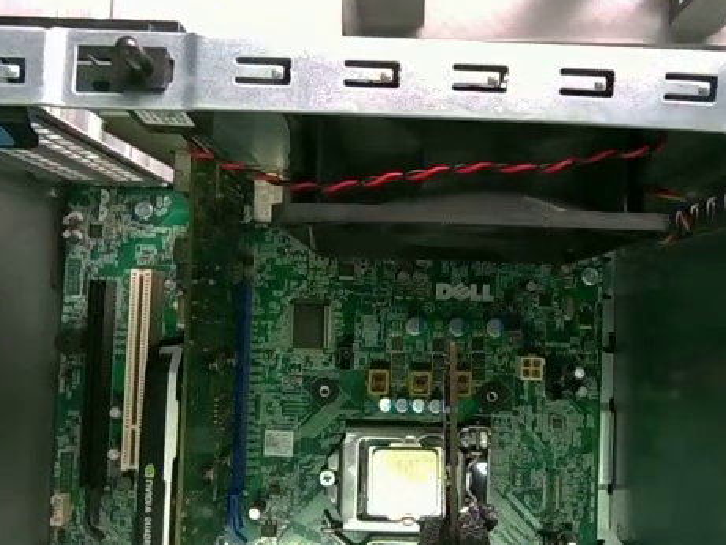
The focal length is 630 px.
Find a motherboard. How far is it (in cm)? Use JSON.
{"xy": [263, 389], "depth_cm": 28.0}
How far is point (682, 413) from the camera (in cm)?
22.0
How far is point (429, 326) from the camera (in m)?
0.28
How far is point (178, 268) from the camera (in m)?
0.28
